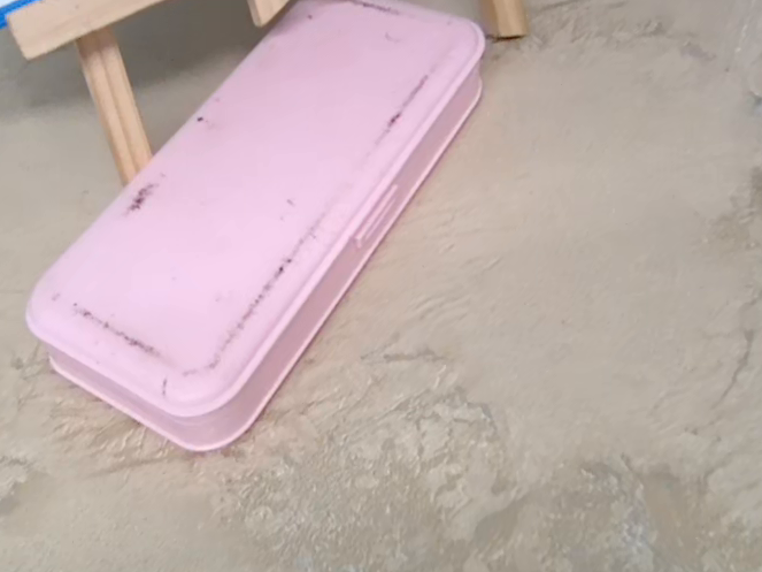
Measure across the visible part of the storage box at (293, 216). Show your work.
Real size ≈ 8.9 cm
Edge pixels: (177, 134), (362, 265)
Size in the image = √((362 − 177)² + (265 − 134)²) = 227 px
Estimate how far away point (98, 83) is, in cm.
29.6
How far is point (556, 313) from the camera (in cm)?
27.1
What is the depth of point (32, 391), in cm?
28.6
